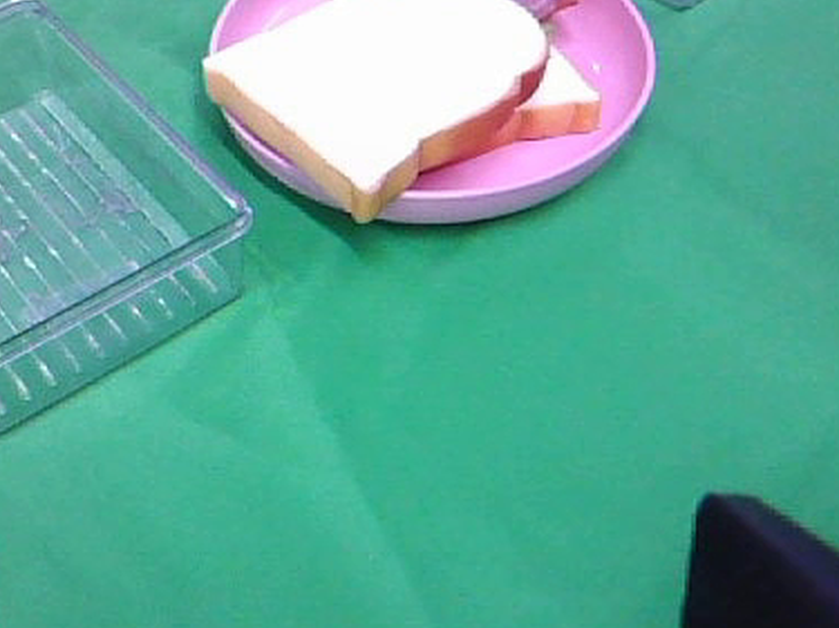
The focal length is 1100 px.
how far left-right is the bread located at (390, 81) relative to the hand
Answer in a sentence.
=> Lining my fingers up with the bread located at (390, 81) takes a sideways move of 1.3 inches right.
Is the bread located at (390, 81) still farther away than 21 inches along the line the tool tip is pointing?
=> No.
